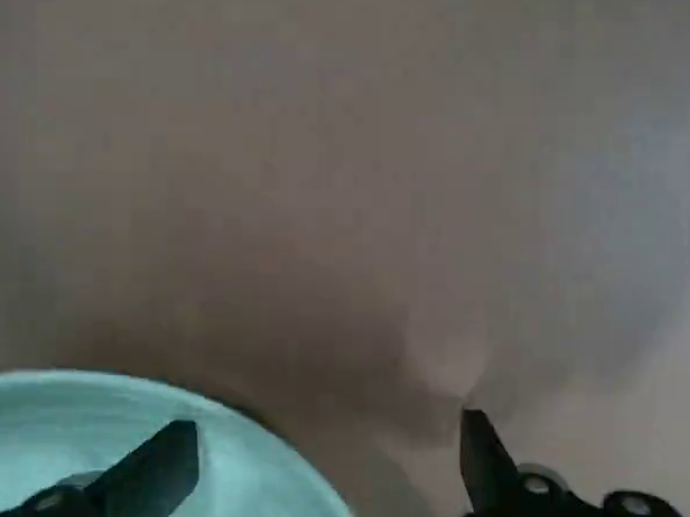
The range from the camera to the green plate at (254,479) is 5.7 in.
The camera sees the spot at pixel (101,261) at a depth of 4.9 in.
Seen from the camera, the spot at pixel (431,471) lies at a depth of 6.0 in.
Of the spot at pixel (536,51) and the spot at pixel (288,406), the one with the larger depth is the spot at pixel (288,406).
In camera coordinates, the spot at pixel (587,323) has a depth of 5.4 in.
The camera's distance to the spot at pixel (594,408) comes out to 5.8 in.
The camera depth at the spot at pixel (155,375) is 5.4 in.
